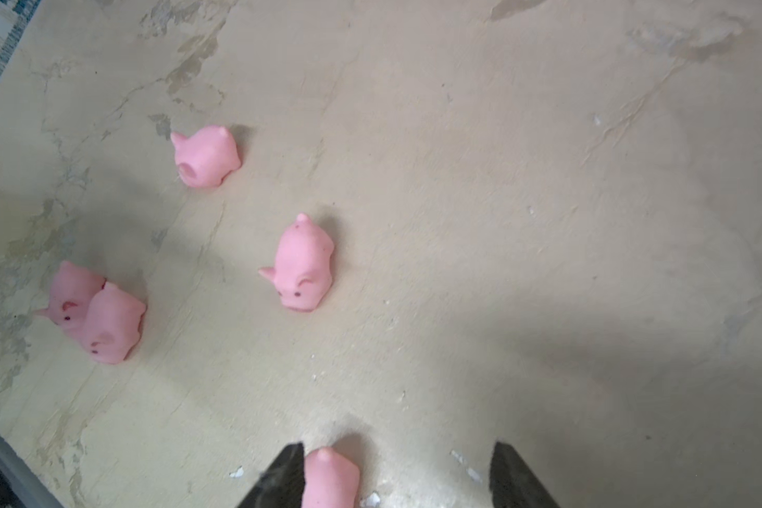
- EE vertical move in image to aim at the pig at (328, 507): down
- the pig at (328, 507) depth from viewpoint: 0.151 metres
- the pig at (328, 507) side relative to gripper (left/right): left
